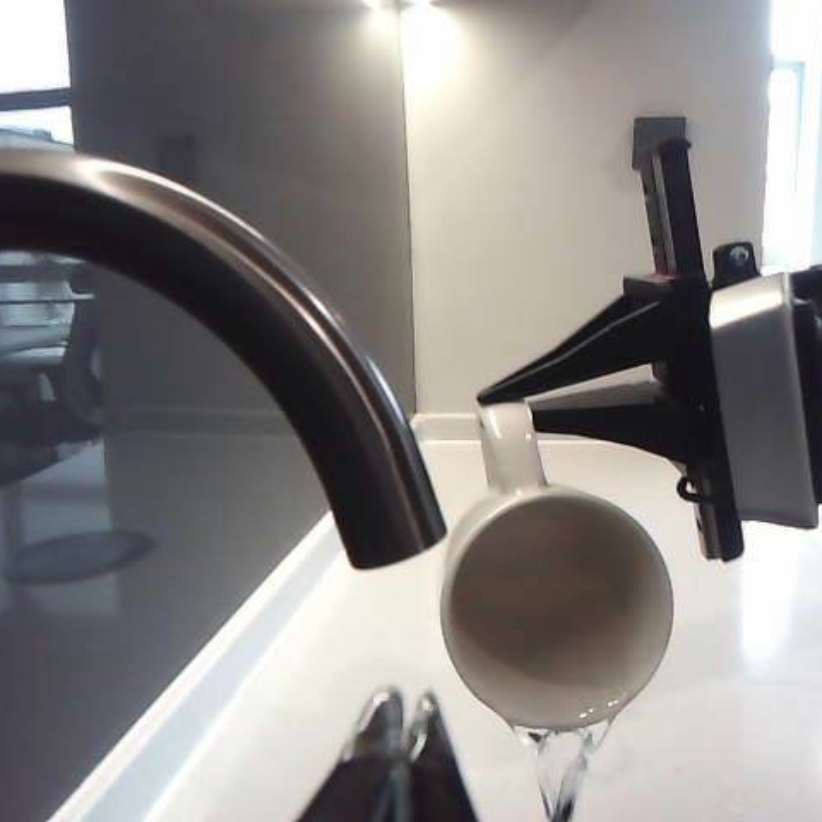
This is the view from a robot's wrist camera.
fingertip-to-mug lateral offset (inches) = 1.5 to the right
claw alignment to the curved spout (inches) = 2.7 to the left, 1.5 up
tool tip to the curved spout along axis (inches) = 3.8
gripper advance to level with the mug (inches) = 6.9
